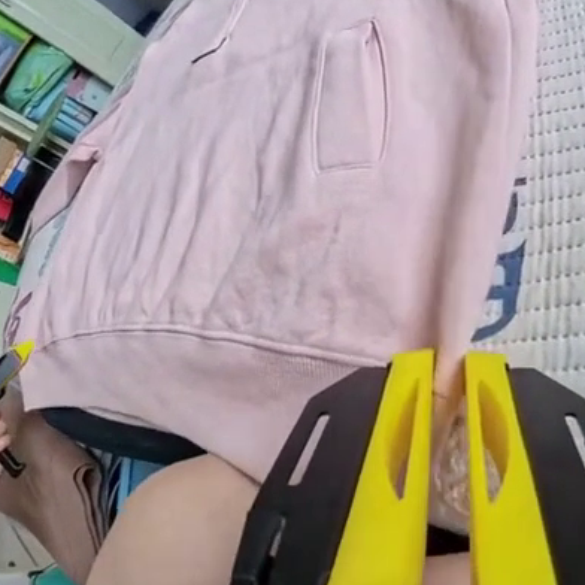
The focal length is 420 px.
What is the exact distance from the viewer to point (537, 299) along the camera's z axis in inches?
9.94

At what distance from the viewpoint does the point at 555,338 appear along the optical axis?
0.236 meters

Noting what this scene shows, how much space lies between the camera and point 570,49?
0.294 metres

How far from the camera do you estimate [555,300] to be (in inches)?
9.56

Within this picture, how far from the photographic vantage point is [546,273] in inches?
9.95

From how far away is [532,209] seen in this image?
0.903ft
